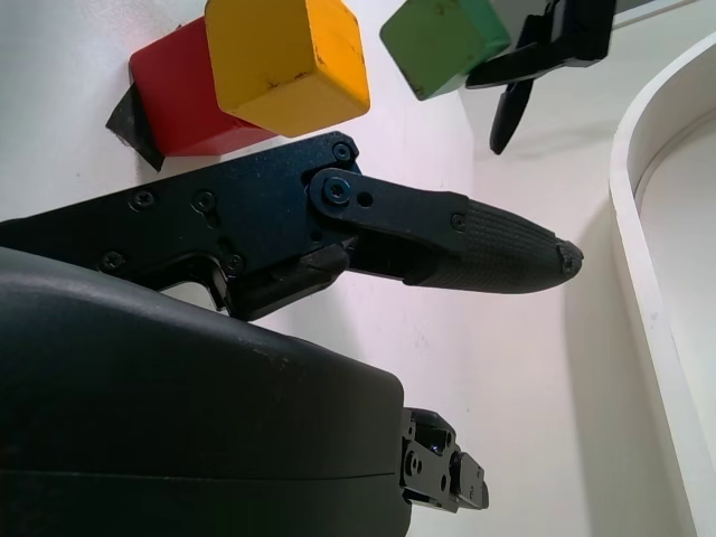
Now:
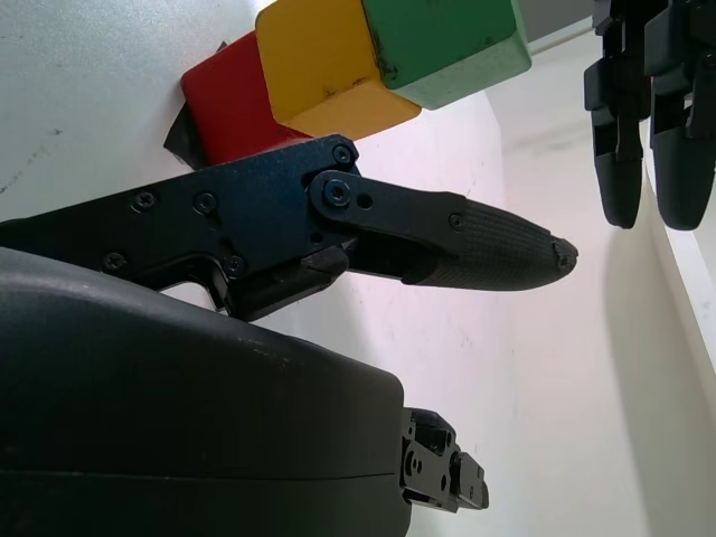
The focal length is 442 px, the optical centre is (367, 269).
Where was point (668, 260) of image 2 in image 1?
[624, 271]
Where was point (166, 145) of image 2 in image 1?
[108, 126]
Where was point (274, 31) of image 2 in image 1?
[223, 21]
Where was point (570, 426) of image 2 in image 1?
[522, 428]
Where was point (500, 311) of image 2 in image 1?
[461, 313]
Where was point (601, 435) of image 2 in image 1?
[551, 438]
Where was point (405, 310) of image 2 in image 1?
[359, 306]
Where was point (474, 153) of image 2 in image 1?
[446, 156]
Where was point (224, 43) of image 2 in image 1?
[181, 26]
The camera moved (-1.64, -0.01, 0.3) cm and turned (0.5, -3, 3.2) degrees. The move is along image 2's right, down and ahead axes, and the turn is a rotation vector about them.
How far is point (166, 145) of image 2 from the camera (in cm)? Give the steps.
Match in image 1: (108, 126)
Lens distortion: small
With the camera's turn undone = (108, 126) rotated by (-0.5, 3, -3.2) degrees = (132, 148)
Disparity in x = 132 - 166 = -34 px
Pixels from centre = 132 - 367 = -235 px
Depth = (focal length · move right - pixels from centre · move ahead) / disparity = (442 · (-1.64) - (-235) · 0.3) / (-34) = (-724.88 - (-70.5)) / (-34) = -654.38 / (-34) = 19.2 cm
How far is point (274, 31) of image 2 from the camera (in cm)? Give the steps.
Match in image 1: (223, 21)
Lens distortion: small
With the camera's turn undone = (223, 21) rotated by (-0.5, 3, -3.2) degrees = (236, 38)
Disparity in x = 236 - 274 = -38 px
Pixels from centre = 236 - 367 = -131 px
Depth = (focal length · move right - pixels from centre · move ahead) / disparity = (442 · (-1.64) - (-131) · 0.3) / (-38) = (-724.88 - (-39.3)) / (-38) = -685.58 / (-38) = 18.0 cm
